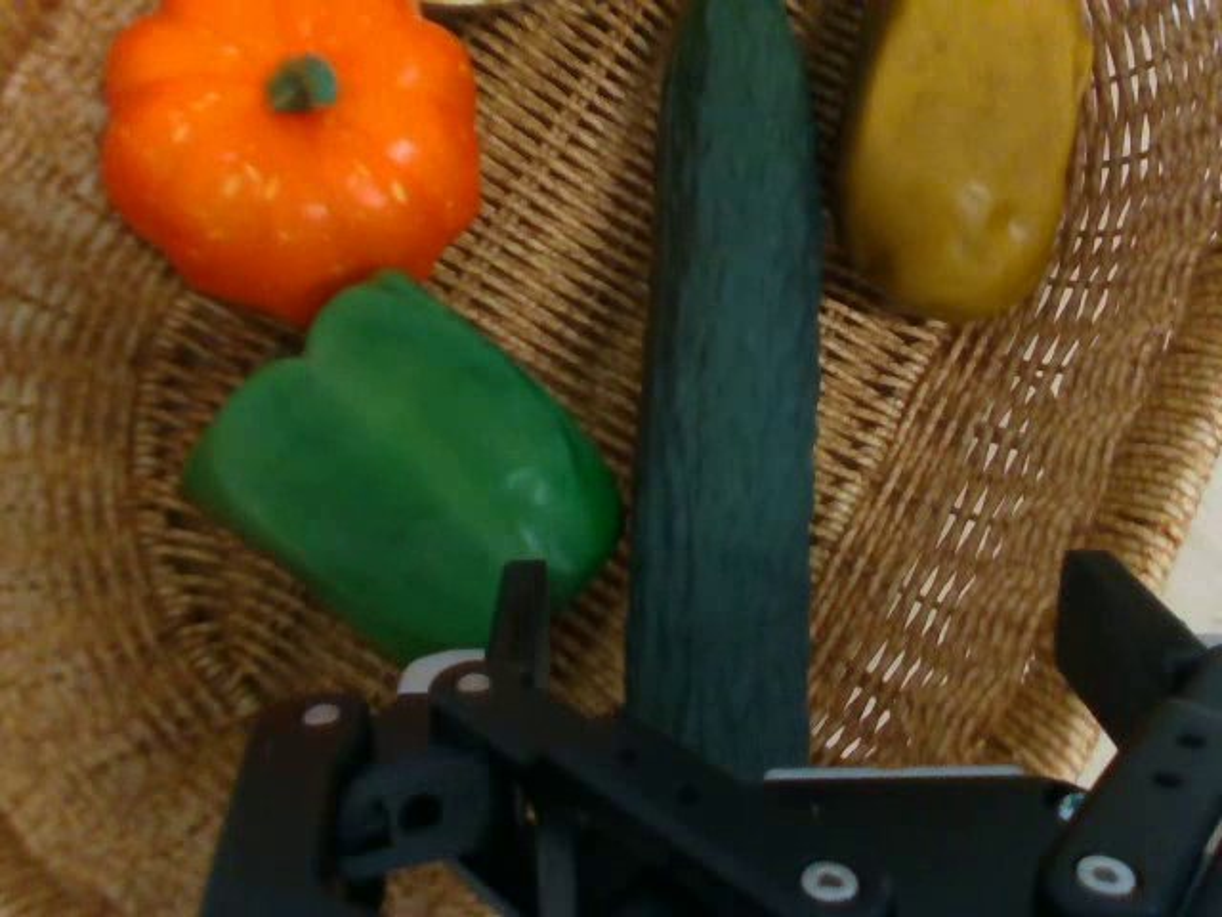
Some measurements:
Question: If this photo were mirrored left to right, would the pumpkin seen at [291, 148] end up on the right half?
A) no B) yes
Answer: B

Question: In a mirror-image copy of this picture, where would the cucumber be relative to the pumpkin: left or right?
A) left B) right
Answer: A

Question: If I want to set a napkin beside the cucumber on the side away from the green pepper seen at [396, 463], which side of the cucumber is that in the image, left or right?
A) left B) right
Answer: B

